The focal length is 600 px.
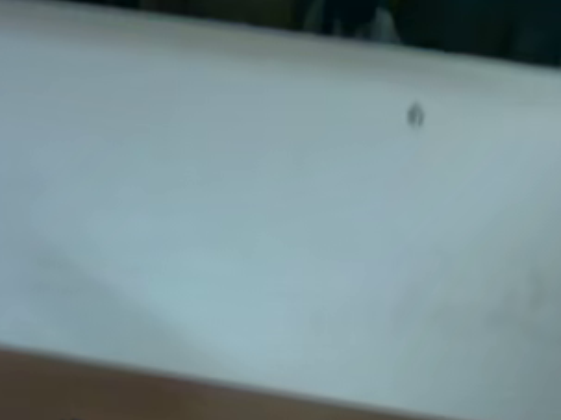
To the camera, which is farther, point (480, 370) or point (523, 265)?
point (480, 370)

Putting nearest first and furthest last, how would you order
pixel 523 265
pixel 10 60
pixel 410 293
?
pixel 523 265 → pixel 410 293 → pixel 10 60

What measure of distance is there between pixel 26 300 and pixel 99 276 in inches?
3.86

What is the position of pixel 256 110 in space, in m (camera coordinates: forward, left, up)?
(0.613, 0.021, 0.099)

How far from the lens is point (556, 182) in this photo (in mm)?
555

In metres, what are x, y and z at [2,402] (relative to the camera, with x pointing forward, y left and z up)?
(0.651, 0.276, -0.196)

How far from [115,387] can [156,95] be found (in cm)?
31.8

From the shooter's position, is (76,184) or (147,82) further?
(76,184)

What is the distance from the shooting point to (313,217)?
0.628m

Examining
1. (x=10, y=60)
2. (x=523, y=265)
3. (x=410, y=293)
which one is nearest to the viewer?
(x=523, y=265)

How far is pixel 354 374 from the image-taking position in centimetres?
66.7

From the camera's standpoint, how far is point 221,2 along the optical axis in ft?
1.976

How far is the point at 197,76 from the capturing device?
618 millimetres

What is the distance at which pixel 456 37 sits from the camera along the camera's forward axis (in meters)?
0.558

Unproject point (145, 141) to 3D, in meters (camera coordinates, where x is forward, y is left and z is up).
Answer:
(0.652, 0.134, 0.070)

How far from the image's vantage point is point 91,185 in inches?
26.86

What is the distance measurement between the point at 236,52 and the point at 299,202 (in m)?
0.159

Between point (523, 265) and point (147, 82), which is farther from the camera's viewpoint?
point (147, 82)

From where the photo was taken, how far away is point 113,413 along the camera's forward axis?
640 millimetres

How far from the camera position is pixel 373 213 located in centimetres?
61.1

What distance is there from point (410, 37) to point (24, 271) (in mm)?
499

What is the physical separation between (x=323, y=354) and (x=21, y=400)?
1.023ft

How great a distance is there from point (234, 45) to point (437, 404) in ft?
1.442
